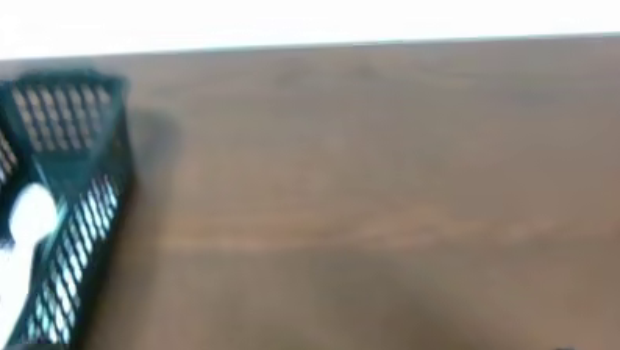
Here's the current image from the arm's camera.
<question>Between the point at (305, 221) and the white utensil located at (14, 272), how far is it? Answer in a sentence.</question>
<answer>The distance separating the white utensil located at (14, 272) and the point at (305, 221) is roughly 0.221 metres.</answer>
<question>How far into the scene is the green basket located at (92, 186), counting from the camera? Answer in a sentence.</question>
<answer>The distance from the camera to the green basket located at (92, 186) is 0.348 metres.</answer>
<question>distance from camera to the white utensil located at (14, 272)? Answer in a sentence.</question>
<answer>In this image, the depth of the white utensil located at (14, 272) is roughly 0.361 metres.</answer>
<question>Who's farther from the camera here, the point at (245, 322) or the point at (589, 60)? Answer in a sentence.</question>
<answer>Out of the point at (245, 322) and the point at (589, 60), the one further from the camera is the point at (589, 60).</answer>
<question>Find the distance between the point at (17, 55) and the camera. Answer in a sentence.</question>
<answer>The camera sees the point at (17, 55) at a depth of 0.633 metres.</answer>
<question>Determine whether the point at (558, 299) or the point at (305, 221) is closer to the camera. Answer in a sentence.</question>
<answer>Of the two, the point at (558, 299) and the point at (305, 221), the one nearest the camera is the point at (558, 299).</answer>
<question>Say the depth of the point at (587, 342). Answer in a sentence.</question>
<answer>The distance from the camera to the point at (587, 342) is 0.321 metres.</answer>
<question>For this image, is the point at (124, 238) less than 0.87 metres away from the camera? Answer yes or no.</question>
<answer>yes</answer>
